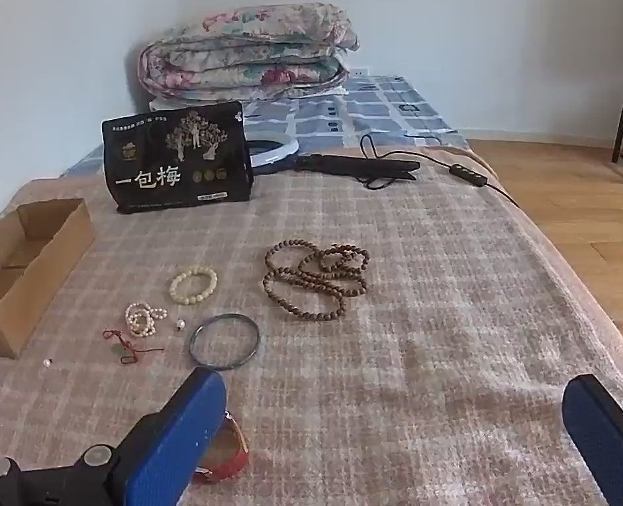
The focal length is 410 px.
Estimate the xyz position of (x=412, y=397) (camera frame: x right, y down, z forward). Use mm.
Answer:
(76, 114, 299)

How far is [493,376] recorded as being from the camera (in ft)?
0.99

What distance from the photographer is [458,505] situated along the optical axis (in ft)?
0.72

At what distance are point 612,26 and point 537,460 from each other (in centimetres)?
220.4

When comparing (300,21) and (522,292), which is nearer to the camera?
(522,292)

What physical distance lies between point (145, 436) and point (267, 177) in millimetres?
634

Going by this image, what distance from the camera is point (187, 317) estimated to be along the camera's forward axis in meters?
0.40

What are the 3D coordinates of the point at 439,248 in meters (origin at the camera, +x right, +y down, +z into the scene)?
(0.150, -0.005, 0.463)

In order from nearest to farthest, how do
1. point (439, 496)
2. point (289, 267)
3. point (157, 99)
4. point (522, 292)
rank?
point (439, 496), point (522, 292), point (289, 267), point (157, 99)

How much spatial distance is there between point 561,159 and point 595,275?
0.95m

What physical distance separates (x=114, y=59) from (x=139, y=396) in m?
1.20

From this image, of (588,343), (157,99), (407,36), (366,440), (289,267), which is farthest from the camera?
(407,36)

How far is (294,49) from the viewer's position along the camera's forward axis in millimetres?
1211

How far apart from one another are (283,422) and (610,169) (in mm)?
1925

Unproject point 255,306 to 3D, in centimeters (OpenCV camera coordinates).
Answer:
(-5.7, 5.3, 40.8)

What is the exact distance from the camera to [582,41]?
1.49 m

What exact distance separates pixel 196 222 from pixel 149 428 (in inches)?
20.02

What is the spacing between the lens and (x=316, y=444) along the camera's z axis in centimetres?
27.4

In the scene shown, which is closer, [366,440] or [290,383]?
[366,440]

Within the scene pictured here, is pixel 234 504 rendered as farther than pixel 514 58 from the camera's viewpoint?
No

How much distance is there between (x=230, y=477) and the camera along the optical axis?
0.837 ft

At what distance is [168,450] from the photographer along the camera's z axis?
81 millimetres

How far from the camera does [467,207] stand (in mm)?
549
